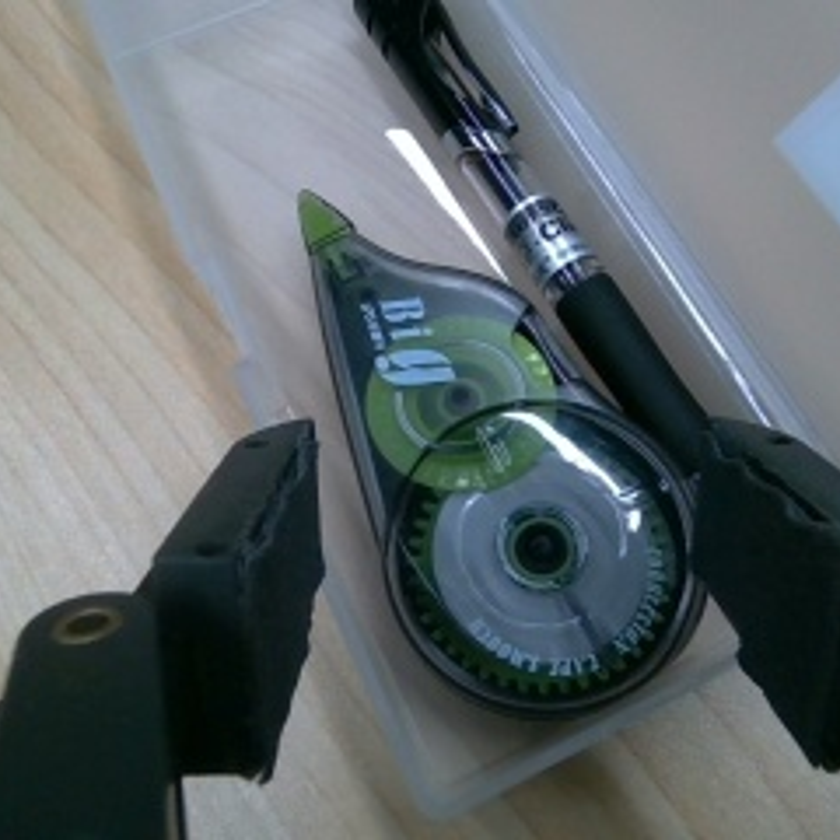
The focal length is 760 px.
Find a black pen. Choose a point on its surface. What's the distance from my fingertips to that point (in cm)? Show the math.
Where the fingertips would meet: pixel (503, 464), depth ~ 11.2 cm
Black pen: pixel (582, 288), depth ~ 13.5 cm
Forward = object depth - fingertip depth = 13.5 - 11.2 = 2.3 cm
Right of the fingertips ~ 1.6 cm
Down from the fingertips ~ -3.0 cm
Distance = sqrt(forward**2 + right**2 + down**2) = sqrt(2.3**2 + 1.6**2 + (-3.0)**2) = 4.1 cm
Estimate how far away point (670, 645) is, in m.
0.089
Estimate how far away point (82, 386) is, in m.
0.143
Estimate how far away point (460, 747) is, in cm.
11.9
